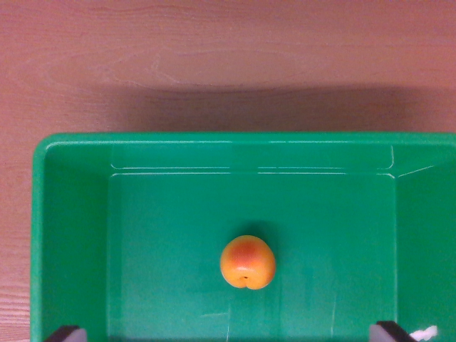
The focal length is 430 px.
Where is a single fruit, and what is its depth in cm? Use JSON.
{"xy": [248, 262], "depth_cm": 46.4}
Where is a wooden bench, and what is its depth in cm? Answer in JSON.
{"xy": [214, 64], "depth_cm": 53.0}
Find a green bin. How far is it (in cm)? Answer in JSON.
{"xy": [71, 235], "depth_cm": 44.9}
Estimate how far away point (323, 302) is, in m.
0.515
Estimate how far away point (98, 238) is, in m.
0.505
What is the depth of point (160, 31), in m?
0.533
